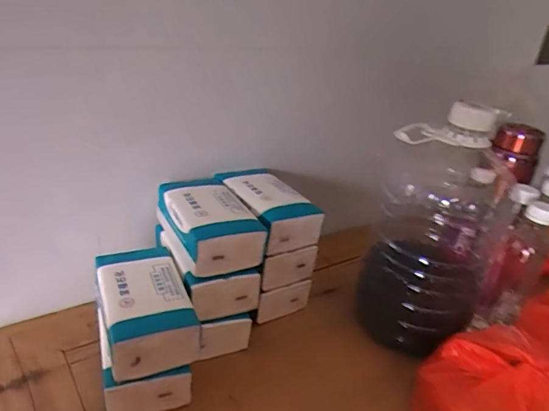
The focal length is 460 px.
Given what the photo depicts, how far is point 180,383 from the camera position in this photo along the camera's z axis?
19.52 inches

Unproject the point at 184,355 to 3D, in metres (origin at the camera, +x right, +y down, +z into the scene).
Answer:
(-0.096, 0.161, 0.486)

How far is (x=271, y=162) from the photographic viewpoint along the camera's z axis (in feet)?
2.40

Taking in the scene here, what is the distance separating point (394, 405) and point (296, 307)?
0.19 m

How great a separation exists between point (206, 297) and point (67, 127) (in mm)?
251

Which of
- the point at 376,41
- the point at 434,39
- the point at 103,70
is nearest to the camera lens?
the point at 103,70

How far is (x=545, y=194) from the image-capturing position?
674mm

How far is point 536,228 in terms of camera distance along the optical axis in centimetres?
58.4

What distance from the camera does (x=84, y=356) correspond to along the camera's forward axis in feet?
1.86

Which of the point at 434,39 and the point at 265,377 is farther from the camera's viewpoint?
the point at 434,39

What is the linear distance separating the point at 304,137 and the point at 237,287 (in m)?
0.30

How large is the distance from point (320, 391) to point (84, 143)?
417 millimetres

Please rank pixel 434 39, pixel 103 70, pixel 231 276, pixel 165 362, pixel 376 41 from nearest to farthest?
pixel 103 70, pixel 165 362, pixel 231 276, pixel 376 41, pixel 434 39

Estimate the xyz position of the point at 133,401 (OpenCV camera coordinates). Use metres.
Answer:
(-0.148, 0.207, 0.481)

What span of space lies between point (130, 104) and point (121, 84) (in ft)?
0.15

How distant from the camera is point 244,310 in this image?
581 mm

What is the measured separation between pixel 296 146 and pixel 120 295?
374 millimetres

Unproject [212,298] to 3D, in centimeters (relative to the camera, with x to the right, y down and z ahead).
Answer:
(-7.5, 11.2, 54.9)

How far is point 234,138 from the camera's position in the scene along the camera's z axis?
24.91 inches

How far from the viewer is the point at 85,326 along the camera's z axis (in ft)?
2.01

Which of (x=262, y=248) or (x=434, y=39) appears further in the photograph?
(x=434, y=39)

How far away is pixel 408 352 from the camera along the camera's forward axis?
0.66 m

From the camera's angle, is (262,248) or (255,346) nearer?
(262,248)
